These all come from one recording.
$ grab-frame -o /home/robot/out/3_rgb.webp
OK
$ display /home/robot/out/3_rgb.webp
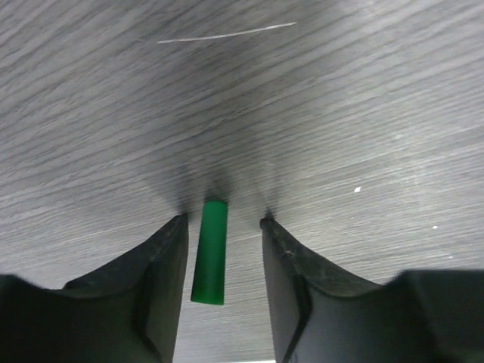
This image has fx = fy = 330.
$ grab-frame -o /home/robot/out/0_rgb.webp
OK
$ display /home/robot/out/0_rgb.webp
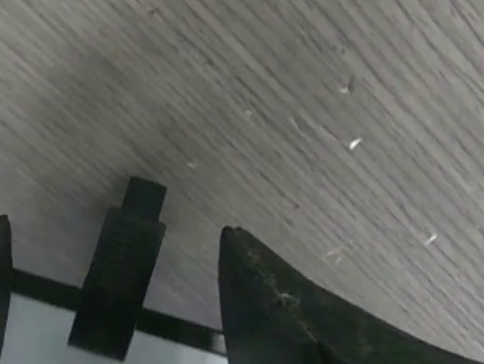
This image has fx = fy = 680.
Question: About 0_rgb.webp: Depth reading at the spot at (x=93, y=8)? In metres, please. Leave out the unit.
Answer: 0.136

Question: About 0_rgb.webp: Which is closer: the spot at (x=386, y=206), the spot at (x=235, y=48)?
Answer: spot at (x=235, y=48)

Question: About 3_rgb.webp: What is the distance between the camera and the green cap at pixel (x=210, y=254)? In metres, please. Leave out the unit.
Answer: 0.130

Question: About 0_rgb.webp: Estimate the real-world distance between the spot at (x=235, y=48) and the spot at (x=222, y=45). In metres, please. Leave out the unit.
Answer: 0.003

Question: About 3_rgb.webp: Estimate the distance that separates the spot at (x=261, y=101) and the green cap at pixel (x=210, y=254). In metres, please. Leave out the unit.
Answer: 0.063

